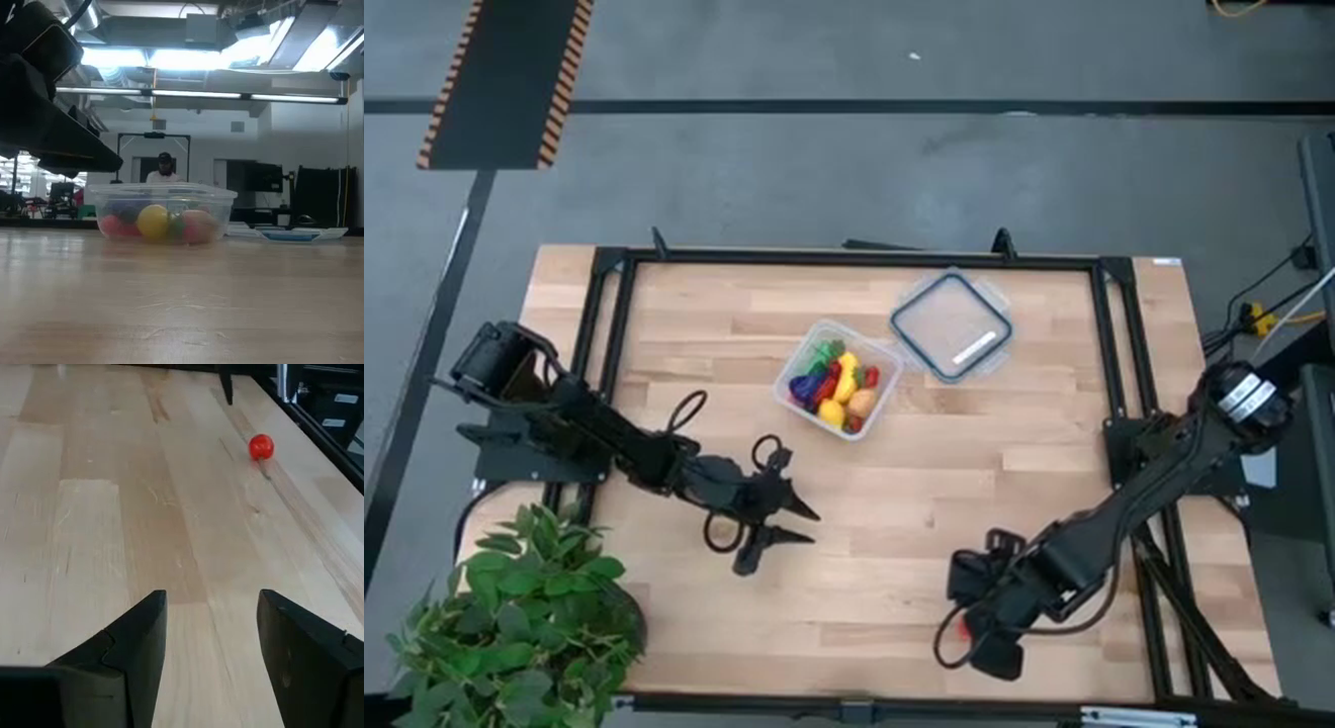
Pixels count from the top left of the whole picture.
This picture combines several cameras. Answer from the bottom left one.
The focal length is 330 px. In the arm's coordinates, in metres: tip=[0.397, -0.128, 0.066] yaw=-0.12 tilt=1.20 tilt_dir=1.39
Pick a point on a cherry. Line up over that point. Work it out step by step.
Cherry: pixel (261, 447)
Spot straight below the gripper: (176, 698)
Offset right in the picture ≈ 0.082 m
Offset up in the picture ≈ 0.245 m
Picture right, in the arm's axes = (cos(yaw), sin(yaw)) = (cos(-0.12), sin(-0.12)) = (0.993, -0.120)
Picture up, in the arm's axes = (-sin(yaw), cos(yaw)) = (0.120, 0.993)
Move = offset right × picture right + offset up × picture up = 0.082 × (0.993, -0.120) + 0.245 × (0.120, 0.993) = (0.111, 0.233) m
New position = tip + move = (0.397, -0.128) + (0.111, 0.233) = (0.508, 0.105) m
Distance to move = √(0.111² + 0.233²) = 0.258 m
Lined up before moving (within 0.02 m)? 0.258 ≥ 0.02, so no
